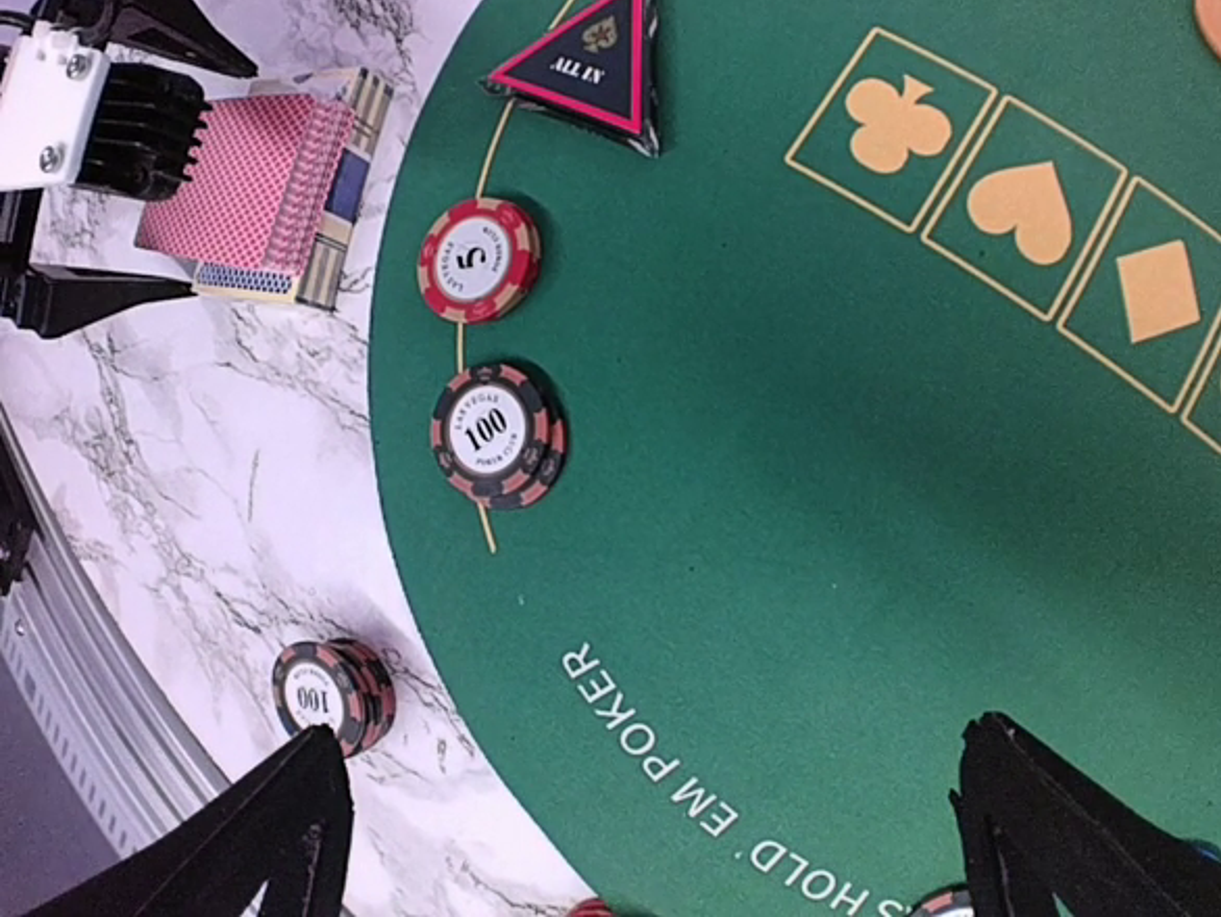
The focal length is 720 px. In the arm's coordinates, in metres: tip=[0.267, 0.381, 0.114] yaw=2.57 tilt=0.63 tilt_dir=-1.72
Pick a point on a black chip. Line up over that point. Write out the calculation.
Black chip: at (496, 432)
Where the gripper would land: (758, 638)
Error right in the picture ≈ -0.075 m
Error up in the picture ≈ 0.059 m
Picture right, in the arm's axes = (cos(yaw), sin(yaw)) = (cos(2.57), sin(2.57)) = (-0.841, 0.541)
Picture up, in the arm's axes = (-sin(yaw), cos(yaw)) = (-0.541, -0.841)
Move = error right × picture right + error up × picture up = -0.075 × (-0.841, 0.541) + 0.059 × (-0.541, -0.841) = (0.031, -0.090) m
Target = tip + move = (0.267, 0.381) + (0.031, -0.090) = (0.298, 0.291) m
Length of the move = √(0.031² + (-0.090)²) = 0.095 m
Already lined up (within 0.02 m)? 0.095 ≥ 0.02, so no
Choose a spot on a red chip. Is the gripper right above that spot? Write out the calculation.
Red chip: at (476, 261)
Where the gripper would land: (758, 638)
Error right in the picture ≈ -0.082 m
Error up in the picture ≈ 0.110 m
Picture right, in the arm's axes = (cos(yaw), sin(yaw)) = (cos(2.57), sin(2.57)) = (-0.841, 0.541)
Picture up, in the arm's axes = (-sin(yaw), cos(yaw)) = (-0.541, -0.841)
Move = error right × picture right + error up × picture up = -0.082 × (-0.841, 0.541) + 0.110 × (-0.541, -0.841) = (0.009, -0.137) m
Target = tip + move = (0.267, 0.381) + (0.009, -0.137) = (0.276, 0.244) m
Length of the move = √(0.009² + (-0.137)²) = 0.137 m
Lined up (within 0.02 m)? 0.137 ≥ 0.02, so no
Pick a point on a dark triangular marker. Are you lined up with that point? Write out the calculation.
Dark triangular marker: at (580, 69)
Where the gripper would land: (758, 638)
Error right in the picture ≈ -0.048 m
Error up in the picture ≈ 0.171 m
Picture right, in the arm's axes = (cos(yaw), sin(yaw)) = (cos(2.57), sin(2.57)) = (-0.841, 0.541)
Picture up, in the arm's axes = (-sin(yaw), cos(yaw)) = (-0.541, -0.841)
Move = error right × picture right + error up × picture up = -0.048 × (-0.841, 0.541) + 0.171 × (-0.541, -0.841) = (-0.052, -0.170) m
Target = tip + move = (0.267, 0.381) + (-0.052, -0.170) = (0.215, 0.211) m
Length of the move = √((-0.052)² + (-0.170)²) = 0.178 m
Lined up (within 0.02 m)? 0.178 ≥ 0.02, so no
